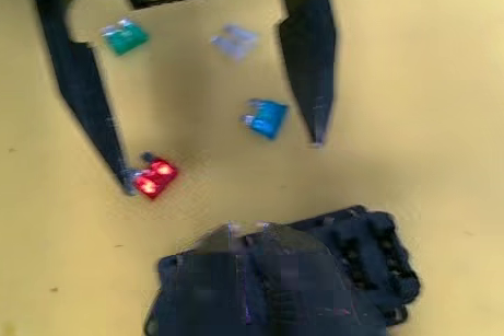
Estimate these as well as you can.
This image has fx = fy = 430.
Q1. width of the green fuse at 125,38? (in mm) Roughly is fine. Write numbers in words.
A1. Nineteen millimetres

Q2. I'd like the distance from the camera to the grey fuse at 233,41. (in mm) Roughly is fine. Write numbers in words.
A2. Two hundred twenty-two millimetres

